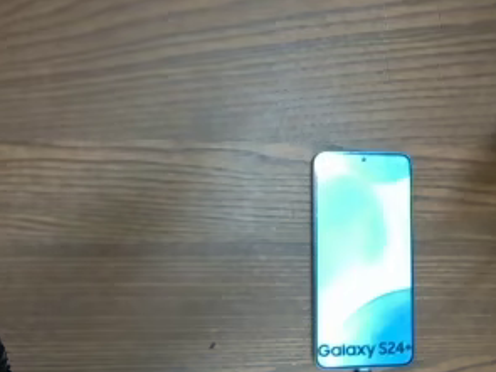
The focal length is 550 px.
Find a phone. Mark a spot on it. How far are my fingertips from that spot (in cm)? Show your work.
Where the fingertips would meet: pixel (271, 366), depth ≈ 9.5 cm
Phone: pixel (364, 231), depth ≈ 40.4 cm
Forward = object depth - fingertip depth = 40.4 - 9.5 = 30.9 cm
Right of the fingertips ≈ 6.5 cm
Down from the fingertips ≈ 1.0 cm
Total distance = √(forward² + right² + down²) = √(30.9² + 6.5² + 1.0²) = 31.6 cm
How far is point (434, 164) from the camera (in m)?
0.424
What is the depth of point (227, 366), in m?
0.392
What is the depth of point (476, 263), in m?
0.425
